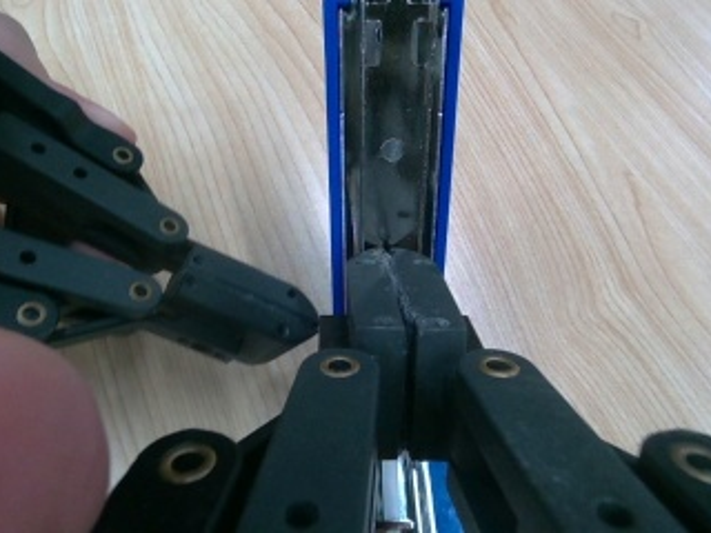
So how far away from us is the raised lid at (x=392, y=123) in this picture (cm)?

10.0 cm

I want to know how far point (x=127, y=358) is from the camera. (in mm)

164 mm

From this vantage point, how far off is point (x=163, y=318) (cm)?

11.5 cm

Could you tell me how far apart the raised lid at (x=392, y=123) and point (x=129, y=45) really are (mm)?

190 mm

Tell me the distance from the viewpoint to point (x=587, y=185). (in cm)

20.1 cm

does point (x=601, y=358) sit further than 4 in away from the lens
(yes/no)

Yes

